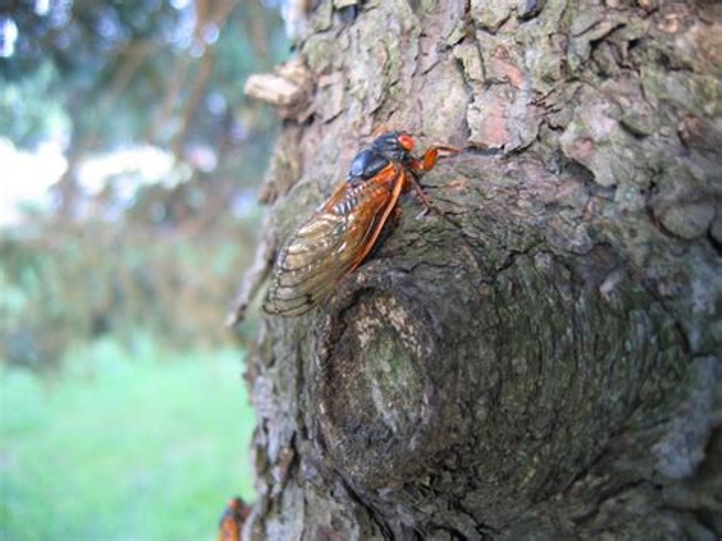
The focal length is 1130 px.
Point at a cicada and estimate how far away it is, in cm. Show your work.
Position in the image: (348, 223)
Edge pixels: (271, 313), (413, 139)
Span in pixels = sqrt((413 - 271)^2 + (313 - 139)^2) = 225 px
Actual span ≈ 3.7 cm
Distance from the camera = focal length * actual span / span in pixels = 1130 * 3.7 / 225 = 18.6 cm
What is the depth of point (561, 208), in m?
0.176
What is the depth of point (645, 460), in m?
0.165
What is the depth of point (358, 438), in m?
0.170
